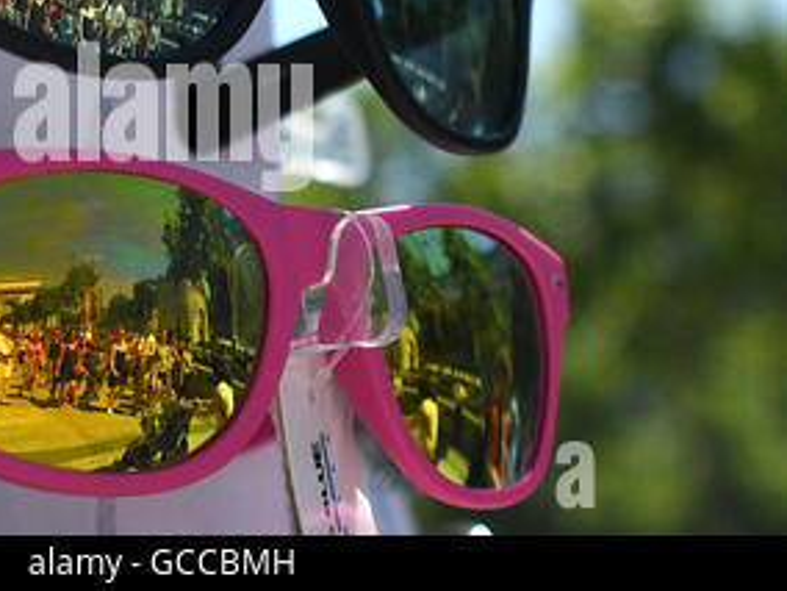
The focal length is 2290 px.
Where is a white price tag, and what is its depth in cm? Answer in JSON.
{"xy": [322, 450], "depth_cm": 41.3}
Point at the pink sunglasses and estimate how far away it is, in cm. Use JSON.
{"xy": [139, 317], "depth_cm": 37.6}
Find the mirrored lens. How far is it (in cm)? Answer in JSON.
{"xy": [101, 317], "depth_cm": 37.1}
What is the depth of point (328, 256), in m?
0.41
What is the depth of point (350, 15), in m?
0.44
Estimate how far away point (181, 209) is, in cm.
38.6
